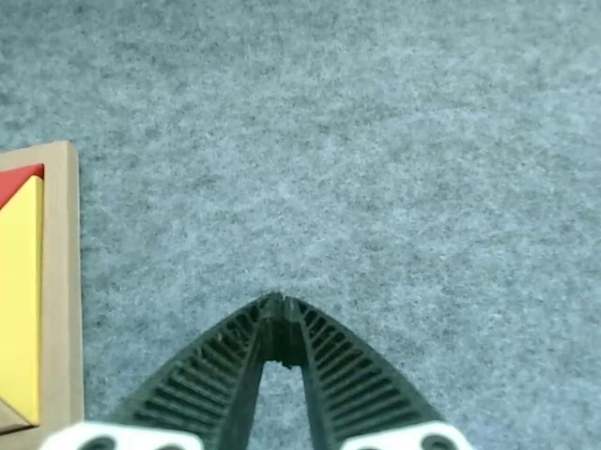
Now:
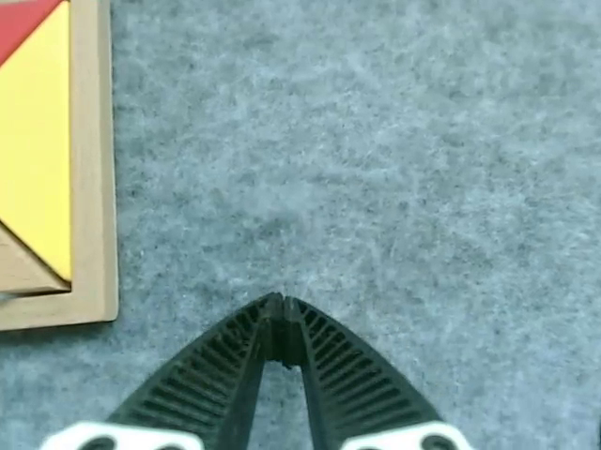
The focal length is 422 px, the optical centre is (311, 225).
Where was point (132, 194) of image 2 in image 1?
[98, 325]
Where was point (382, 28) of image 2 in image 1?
[306, 161]
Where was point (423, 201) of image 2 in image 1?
[356, 300]
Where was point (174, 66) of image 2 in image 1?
[134, 208]
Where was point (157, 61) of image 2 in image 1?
[118, 206]
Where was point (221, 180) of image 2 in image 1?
[176, 303]
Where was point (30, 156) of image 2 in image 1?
[5, 301]
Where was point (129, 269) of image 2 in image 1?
[94, 396]
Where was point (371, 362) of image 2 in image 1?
on the gripper
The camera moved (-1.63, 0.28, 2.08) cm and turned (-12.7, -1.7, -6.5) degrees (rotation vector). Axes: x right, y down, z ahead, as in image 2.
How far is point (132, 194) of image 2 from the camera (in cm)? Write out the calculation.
Match in image 1: (98, 325)
Lens distortion: small
Corrected for the turn = (98, 325) rotated by (12.7, 1.7, 6.5) degrees = (113, 206)
Shift in x = 113 − 132 = -19 px
Pixels from centre = 113 − 311 = -198 px
Depth = (focal length × move right − pixels from centre × move ahead) ÷ shift = (422 × (-1.63) − (-198) × 2.08) ÷ (-19) = (-687.86 − (-411.84)) ÷ (-19) = -276.02 ÷ (-19) = 14.5 cm
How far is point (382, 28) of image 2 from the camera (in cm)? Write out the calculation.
Match in image 1: (306, 161)
Lens distortion: small
Corrected for the turn = (306, 161) rotated by (12.7, 1.7, 6.5) degrees = (332, 61)
Shift in x = 332 − 382 = -50 px
Pixels from centre = 332 − 311 = 21 px
Depth = (focal length × move right − pixels from centre × move ahead) ÷ shift = (422 × (-1.63) − 21 × 2.08) ÷ (-50) = (-687.86 − 43.68) ÷ (-50) = -731.54 ÷ (-50) = 14.6 cm
